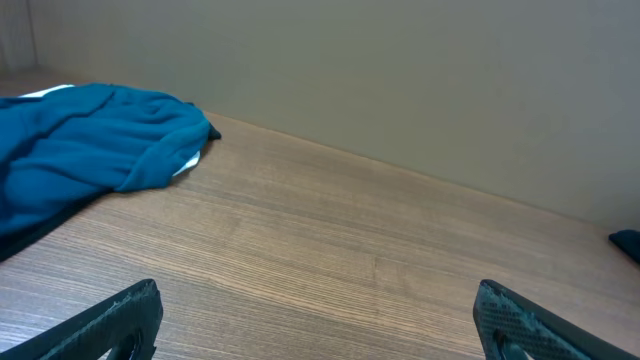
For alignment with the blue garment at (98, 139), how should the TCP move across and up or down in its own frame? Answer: Left by 25.4 centimeters, down by 4.7 centimeters.
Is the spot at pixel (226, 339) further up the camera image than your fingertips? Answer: No.
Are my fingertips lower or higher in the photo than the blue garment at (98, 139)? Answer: Lower.
